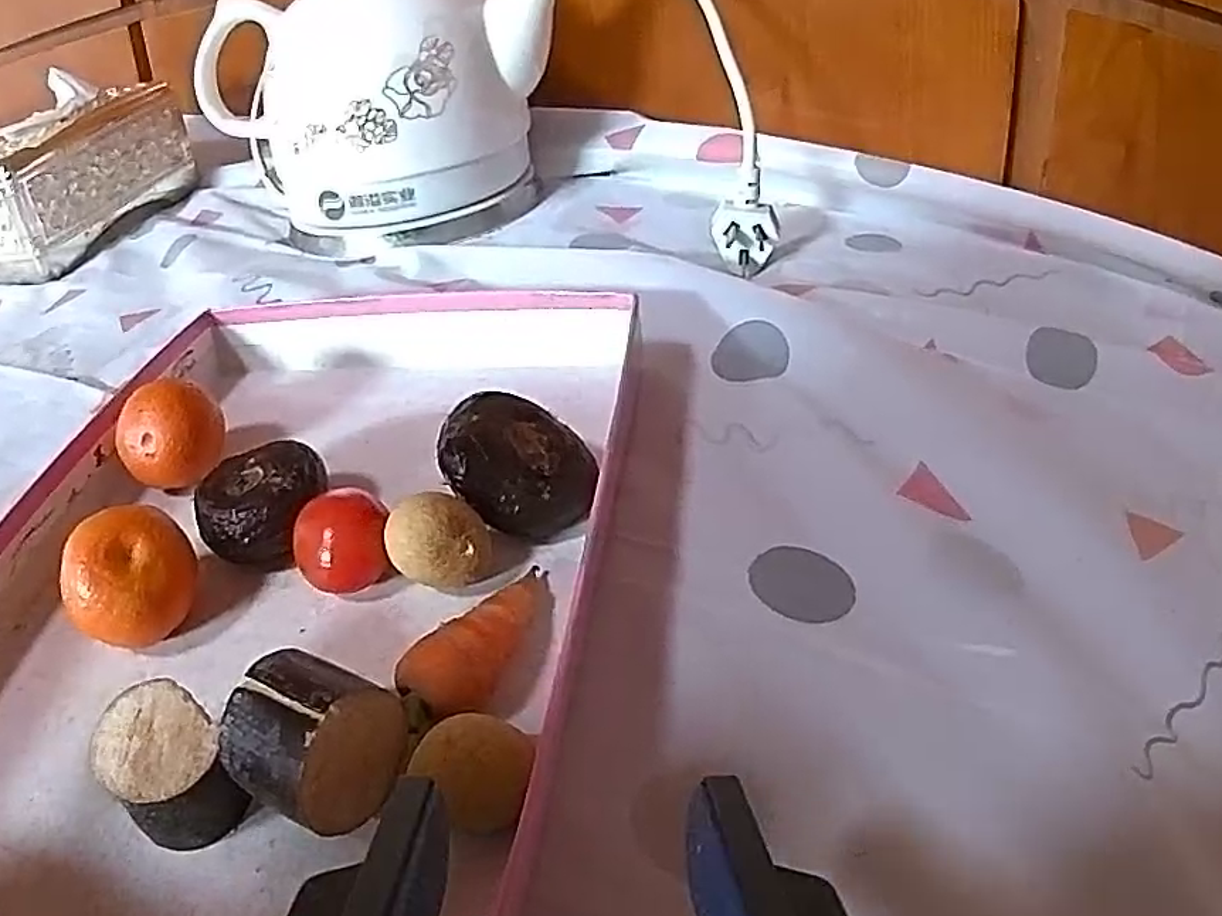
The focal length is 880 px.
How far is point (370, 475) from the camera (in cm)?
28.6
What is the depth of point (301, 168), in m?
0.424
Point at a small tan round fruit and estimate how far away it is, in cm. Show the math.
Pixel: (438, 545)
Edge pixels: (384, 542), (489, 542)
Apparent size = 489 - 384 = 105 px
Physical size ≈ 2.8 cm
Distance from the camera = focal length · physical size / apparent size = 880 · 2.8 / 105 = 23.5 cm
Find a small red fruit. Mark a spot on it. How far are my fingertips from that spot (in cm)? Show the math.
Where the fingertips would meet: at (570, 808), depth ≈ 12.9 cm
Small red fruit: at (343, 526), depth ≈ 23.1 cm
Ahead = object depth - fingertip depth = 23.1 - 12.9 = 10.2 cm
Right of the fingertips ≈ -6.0 cm
Down from the fingertips ≈ -4.7 cm
Total distance = √(ahead² + right² + down²) = √(10.2² + (-6.0)² + (-4.7)²) = 12.7 cm
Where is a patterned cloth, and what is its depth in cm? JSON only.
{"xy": [1163, 635], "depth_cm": 21.7}
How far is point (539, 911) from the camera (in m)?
0.171
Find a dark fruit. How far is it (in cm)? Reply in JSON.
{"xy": [516, 462], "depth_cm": 24.1}
